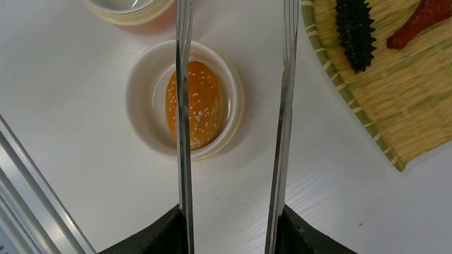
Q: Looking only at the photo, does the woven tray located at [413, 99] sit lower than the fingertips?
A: No.
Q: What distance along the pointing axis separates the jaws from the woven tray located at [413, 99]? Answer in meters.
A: Approximately 0.149 meters.
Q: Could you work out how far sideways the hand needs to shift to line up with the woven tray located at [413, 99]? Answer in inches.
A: Estimate: 6.9 inches to the right.
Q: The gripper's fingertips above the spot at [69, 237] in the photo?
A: Yes.
